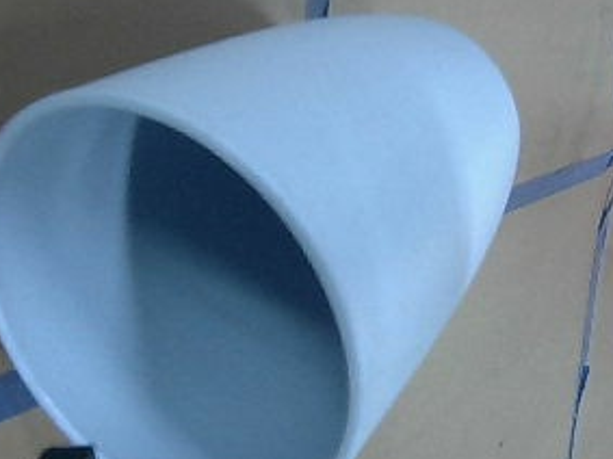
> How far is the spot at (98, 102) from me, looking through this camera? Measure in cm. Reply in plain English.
The spot at (98, 102) has a depth from the camera of 15.4 cm.
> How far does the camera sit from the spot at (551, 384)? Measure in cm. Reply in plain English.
The camera sees the spot at (551, 384) at a depth of 45.9 cm.
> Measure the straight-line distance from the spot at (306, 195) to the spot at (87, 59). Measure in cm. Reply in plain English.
Straight-line distance, the spot at (306, 195) to the spot at (87, 59): 7.4 cm.
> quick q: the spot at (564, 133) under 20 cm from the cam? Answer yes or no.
No
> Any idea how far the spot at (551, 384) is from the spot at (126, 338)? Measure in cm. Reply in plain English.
The segment joining the spot at (551, 384) and the spot at (126, 338) has a length of 30.2 cm.
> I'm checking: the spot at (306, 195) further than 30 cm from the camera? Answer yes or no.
No
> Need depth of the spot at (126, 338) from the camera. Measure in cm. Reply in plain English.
From the viewpoint of this photo, the spot at (126, 338) is 20.0 cm away.
